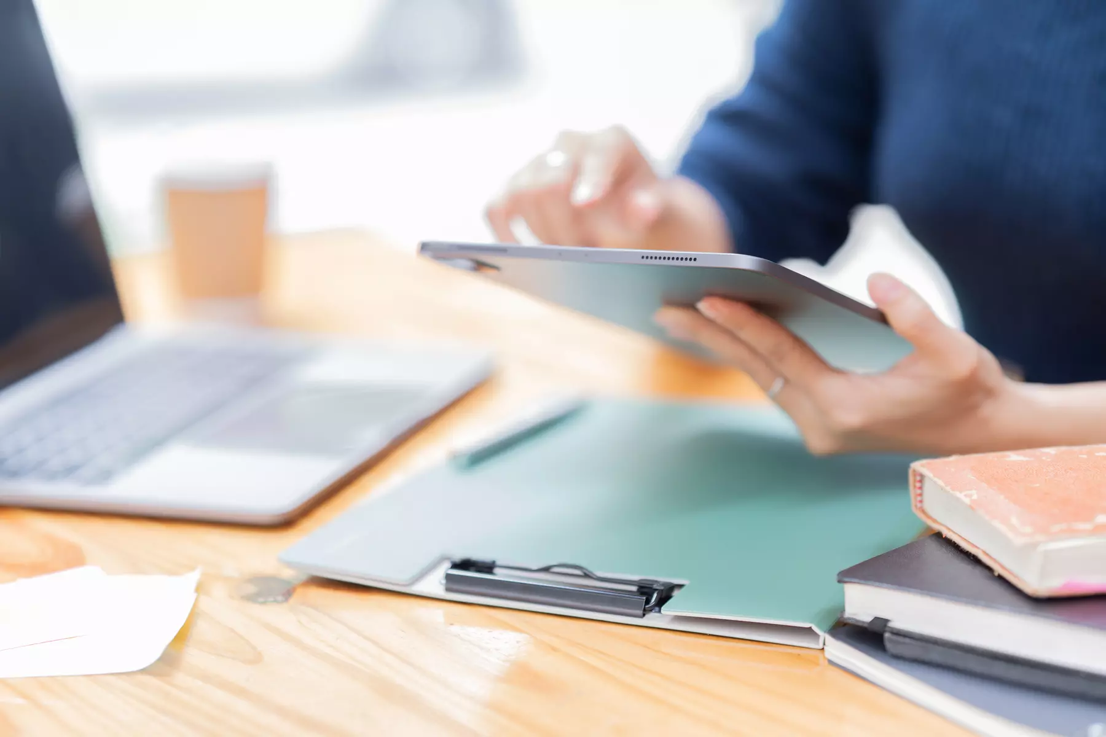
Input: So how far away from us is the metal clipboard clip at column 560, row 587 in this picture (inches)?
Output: approx. 25.9 inches
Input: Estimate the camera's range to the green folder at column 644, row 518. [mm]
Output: approx. 724 millimeters
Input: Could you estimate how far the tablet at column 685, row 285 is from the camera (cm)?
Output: approx. 68.7 centimeters
